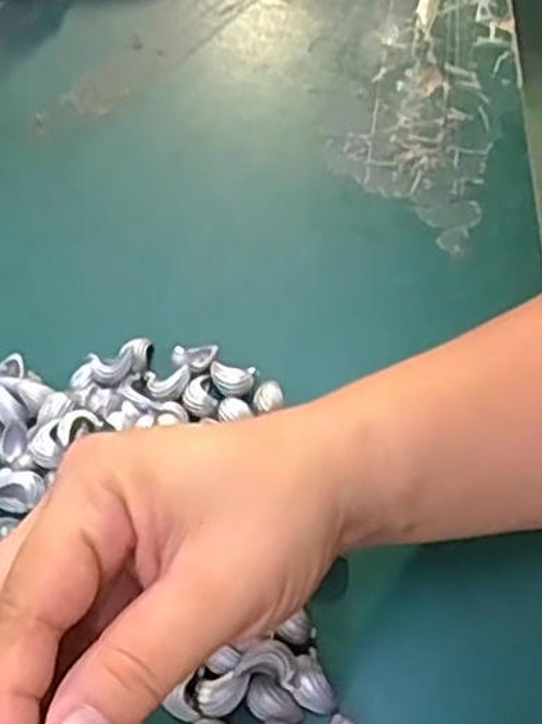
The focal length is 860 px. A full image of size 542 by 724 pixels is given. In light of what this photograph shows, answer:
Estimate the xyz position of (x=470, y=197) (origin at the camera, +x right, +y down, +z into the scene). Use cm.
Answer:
(9.5, -7.9, 40.6)

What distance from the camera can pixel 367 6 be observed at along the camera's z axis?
48.8 centimetres

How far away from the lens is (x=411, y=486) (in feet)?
0.826

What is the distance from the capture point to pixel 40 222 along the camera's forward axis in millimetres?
414

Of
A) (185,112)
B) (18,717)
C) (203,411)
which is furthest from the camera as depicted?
(185,112)

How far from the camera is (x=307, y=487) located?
0.227m

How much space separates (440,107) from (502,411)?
229 mm

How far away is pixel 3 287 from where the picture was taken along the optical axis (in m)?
0.396

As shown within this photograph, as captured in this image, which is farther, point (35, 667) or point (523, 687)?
point (523, 687)

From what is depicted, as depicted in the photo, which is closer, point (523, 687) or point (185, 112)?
point (523, 687)

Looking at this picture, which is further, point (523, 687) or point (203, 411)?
point (203, 411)

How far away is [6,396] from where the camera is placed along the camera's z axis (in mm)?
342

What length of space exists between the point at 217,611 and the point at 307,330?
0.185 meters

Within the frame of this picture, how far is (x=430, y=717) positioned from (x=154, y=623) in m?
0.125

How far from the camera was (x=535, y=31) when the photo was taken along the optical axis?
4.960 ft

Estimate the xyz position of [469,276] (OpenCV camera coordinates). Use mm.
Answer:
(88, -38, 382)

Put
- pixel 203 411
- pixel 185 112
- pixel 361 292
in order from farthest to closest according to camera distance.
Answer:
pixel 185 112
pixel 361 292
pixel 203 411

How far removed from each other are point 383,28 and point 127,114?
154 millimetres

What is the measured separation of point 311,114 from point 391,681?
0.919 feet

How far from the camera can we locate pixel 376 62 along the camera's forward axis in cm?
46.0

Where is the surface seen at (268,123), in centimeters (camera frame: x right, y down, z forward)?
(-0.1, -12.4, 44.2)

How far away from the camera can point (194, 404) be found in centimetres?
34.2

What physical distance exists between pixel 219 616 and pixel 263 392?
0.144m
